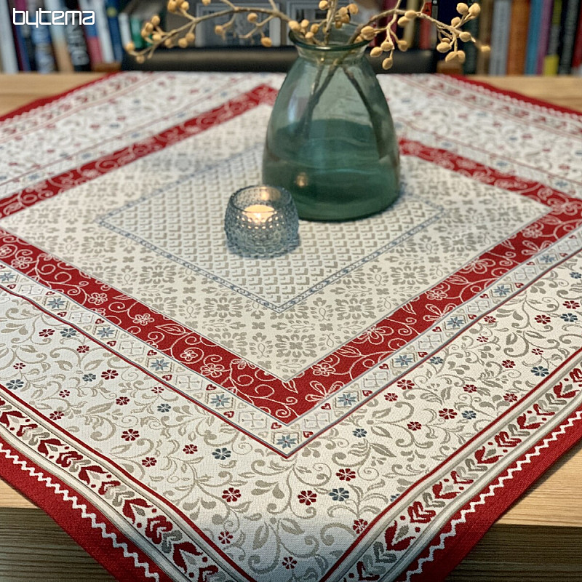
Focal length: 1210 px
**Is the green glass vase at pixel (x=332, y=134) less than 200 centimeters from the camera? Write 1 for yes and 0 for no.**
1

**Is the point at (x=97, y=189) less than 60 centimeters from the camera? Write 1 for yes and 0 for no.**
0

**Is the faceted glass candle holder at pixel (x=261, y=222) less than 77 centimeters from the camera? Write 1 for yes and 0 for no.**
0

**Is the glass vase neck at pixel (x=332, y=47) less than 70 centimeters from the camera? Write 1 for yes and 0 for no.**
0

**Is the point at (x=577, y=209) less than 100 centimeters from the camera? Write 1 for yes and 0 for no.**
0

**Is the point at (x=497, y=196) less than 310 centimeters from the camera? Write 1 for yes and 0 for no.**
1

